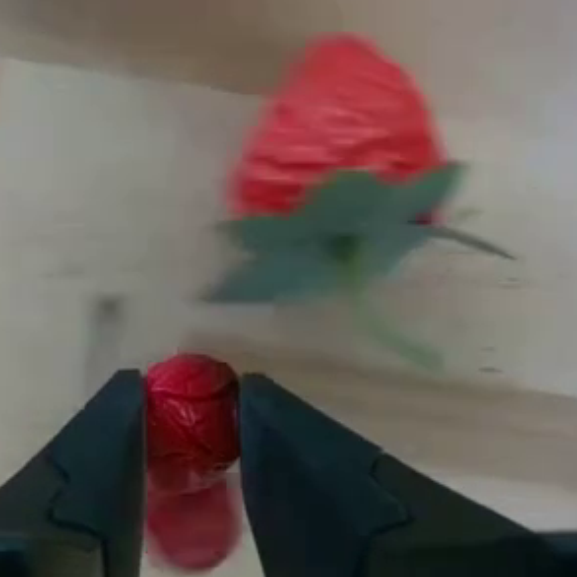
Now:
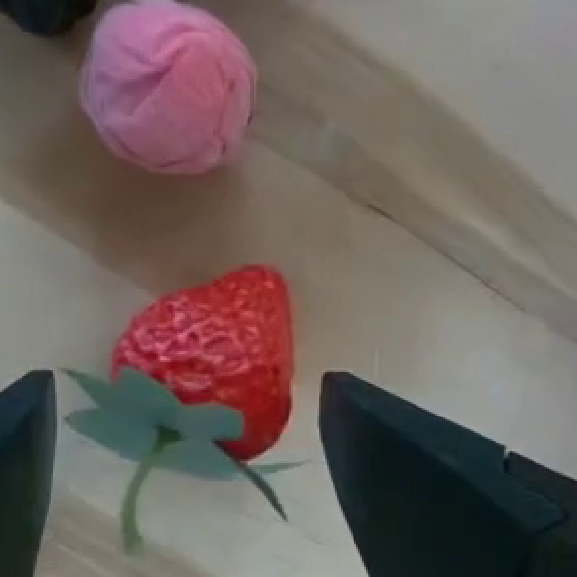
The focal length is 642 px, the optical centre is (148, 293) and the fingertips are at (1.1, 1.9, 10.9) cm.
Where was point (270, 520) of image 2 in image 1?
[438, 286]
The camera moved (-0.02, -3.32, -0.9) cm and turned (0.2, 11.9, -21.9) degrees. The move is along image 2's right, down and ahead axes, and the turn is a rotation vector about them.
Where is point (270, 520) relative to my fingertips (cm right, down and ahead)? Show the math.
Same point in image 1: (438, 286)
Lens distortion: small
With the camera's turn undone = (438, 286) rotated by (-0.2, -11.9, 21.9) degrees = (275, 366)
Disparity in y = 366 − 520 = -154 px
Pixels from centre = 366 − 293 = 73 px
Depth = (focal length × move down − pixels from centre × move ahead) ÷ disparity = (642 × (-3.32) − 73 × (-0.9)) ÷ (-154) = (-2131.44 − (-65.7)) ÷ (-154) = -2065.74 ÷ (-154) = 13.4 cm
Right of the camera = (x − centre x) × depth ÷ focal length = (270 − 148) × 13.4 ÷ 642 = 2.5 cm
Down from the camera = (y − centre y) × depth ÷ focal length = (520 − 293) × 13.4 ÷ 642 = 4.7 cm
From the fingertips = (right, down, depth) − fingertips = (2.5, 4.7, 13.4) − (1.1, 1.9, 10.9) = (1.4, 2.8, 2.5) cm
If I closed now, would that point be between the fingertips? no
